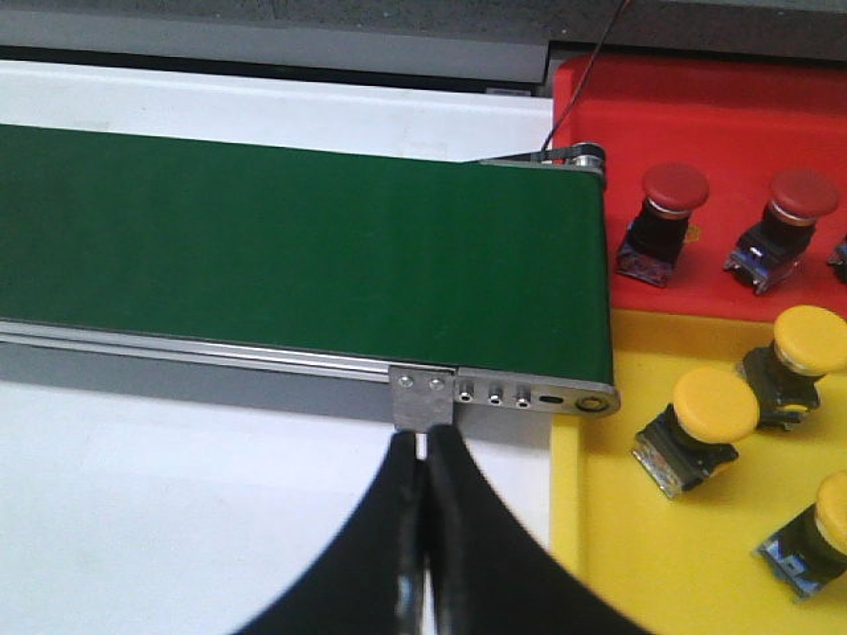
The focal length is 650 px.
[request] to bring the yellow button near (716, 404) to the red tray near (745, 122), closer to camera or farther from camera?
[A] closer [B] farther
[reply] B
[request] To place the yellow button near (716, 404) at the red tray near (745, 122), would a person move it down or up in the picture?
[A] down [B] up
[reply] B
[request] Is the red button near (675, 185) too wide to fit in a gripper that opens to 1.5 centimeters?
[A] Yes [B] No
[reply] A
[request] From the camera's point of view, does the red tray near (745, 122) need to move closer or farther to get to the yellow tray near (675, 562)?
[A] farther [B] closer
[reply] B
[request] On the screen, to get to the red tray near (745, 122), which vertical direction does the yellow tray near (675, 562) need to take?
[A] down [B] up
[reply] B
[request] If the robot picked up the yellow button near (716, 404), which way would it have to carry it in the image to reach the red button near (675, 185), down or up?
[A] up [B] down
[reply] A
